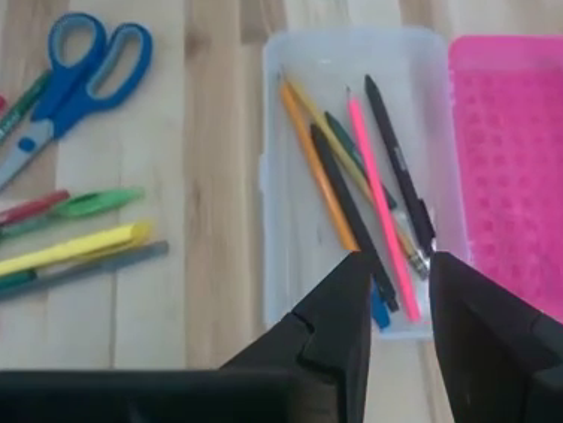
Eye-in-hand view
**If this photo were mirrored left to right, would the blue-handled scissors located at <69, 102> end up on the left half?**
no

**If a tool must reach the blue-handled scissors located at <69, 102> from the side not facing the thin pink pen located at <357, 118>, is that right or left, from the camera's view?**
left

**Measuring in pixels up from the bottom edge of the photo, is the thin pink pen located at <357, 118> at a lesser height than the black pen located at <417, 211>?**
no

